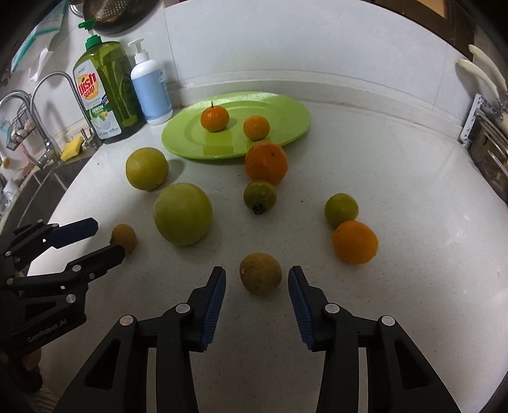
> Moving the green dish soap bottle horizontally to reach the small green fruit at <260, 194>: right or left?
right
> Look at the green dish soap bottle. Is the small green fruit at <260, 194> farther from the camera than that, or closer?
closer
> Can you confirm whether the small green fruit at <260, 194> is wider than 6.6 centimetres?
No
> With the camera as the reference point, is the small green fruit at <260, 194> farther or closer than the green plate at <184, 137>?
closer
